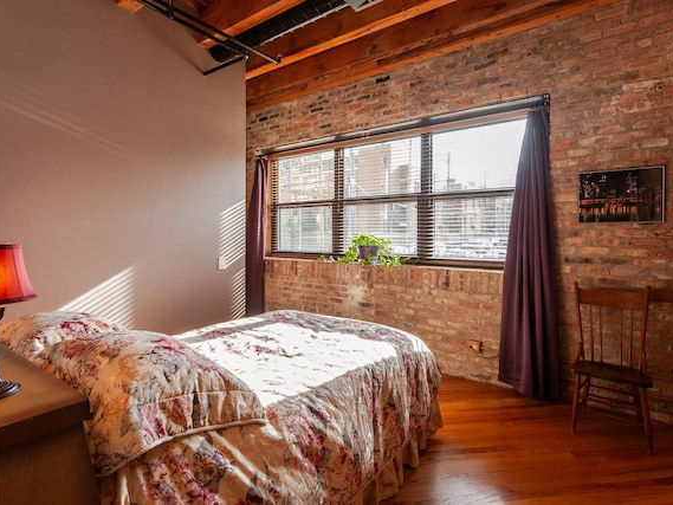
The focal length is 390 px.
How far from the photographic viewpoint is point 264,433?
4.23 feet

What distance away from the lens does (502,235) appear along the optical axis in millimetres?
3588

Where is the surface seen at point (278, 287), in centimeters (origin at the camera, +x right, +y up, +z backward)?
(-76, -46, -512)

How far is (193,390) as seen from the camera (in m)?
1.16

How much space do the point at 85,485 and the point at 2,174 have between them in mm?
2098

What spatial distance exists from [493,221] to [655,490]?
2216 millimetres

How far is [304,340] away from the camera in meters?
2.34

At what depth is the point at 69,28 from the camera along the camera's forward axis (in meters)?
2.48

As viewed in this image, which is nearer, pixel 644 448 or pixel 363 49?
pixel 644 448

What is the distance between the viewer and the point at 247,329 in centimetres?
252

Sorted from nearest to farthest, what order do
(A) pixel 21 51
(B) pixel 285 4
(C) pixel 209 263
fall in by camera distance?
1. (A) pixel 21 51
2. (B) pixel 285 4
3. (C) pixel 209 263

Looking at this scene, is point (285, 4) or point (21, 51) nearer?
point (21, 51)

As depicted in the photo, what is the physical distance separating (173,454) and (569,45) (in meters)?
3.73

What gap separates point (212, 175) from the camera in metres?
3.35

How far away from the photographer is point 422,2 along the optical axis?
2.80 metres

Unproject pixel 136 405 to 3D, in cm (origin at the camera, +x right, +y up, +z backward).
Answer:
(-52, -40, -102)

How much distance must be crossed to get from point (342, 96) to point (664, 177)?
123 inches

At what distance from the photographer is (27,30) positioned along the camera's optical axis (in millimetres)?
2303

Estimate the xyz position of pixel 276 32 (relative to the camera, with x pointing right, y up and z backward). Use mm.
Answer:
(-479, 1747, -3100)

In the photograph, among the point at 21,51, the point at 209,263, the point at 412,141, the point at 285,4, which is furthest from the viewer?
the point at 412,141

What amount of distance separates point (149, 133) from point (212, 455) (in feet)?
8.30

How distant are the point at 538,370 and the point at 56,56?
406 cm

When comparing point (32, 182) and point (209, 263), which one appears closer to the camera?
point (32, 182)
